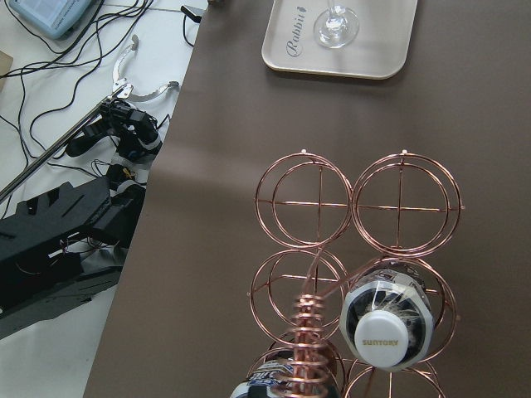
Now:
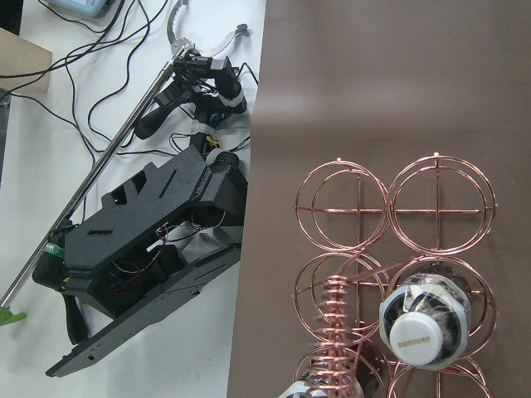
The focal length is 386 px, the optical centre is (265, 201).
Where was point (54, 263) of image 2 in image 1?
out of view
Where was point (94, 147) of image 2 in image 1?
[30, 152]
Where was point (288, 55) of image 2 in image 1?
[191, 123]
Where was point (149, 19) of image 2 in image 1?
[102, 54]
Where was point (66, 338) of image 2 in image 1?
out of view
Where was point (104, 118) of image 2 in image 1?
[44, 129]
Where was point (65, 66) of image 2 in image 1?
[20, 76]
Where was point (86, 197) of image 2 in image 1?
[11, 196]
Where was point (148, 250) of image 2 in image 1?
[49, 256]
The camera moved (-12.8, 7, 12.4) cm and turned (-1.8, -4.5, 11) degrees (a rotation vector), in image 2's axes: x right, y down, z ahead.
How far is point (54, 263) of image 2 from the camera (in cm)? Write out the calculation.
Match in image 1: out of view, so can't triangulate
Estimated depth ≈ 66.0 cm
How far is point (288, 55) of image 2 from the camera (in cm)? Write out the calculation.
Match in image 1: (191, 123)
Lens distortion: small
With the camera's turn undone = (191, 123) rotated by (1.8, 4.5, -11) degrees = (207, 124)
Disparity in x = 207 - 288 = -81 px
Pixels from centre = 207 - 265 = -58 px
Depth = (focal length × move right - pixels from centre × move ahead) / disparity = (386 × (-12.8) - (-58) × 12.4) / (-81) = (-4940.8 - (-719.2)) / (-81) = -4221.6 / (-81) = 52.1 cm
